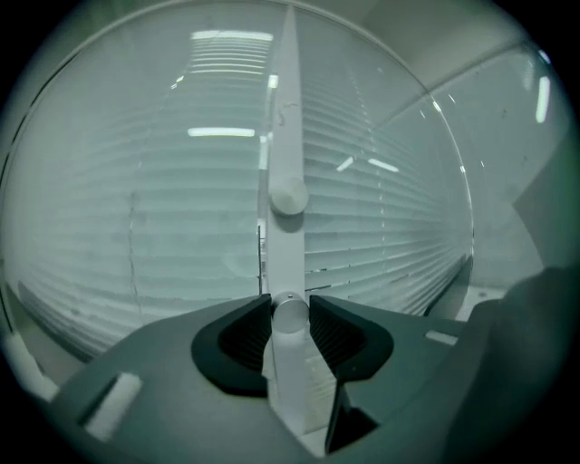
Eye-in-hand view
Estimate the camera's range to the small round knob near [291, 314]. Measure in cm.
About 9.7 centimetres
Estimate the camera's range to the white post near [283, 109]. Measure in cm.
About 11.6 centimetres
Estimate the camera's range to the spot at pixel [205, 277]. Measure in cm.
About 10.7 centimetres
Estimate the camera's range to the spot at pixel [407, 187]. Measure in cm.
About 20.9 centimetres
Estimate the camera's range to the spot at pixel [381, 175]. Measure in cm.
About 18.4 centimetres
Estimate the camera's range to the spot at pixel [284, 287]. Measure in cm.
About 10.6 centimetres
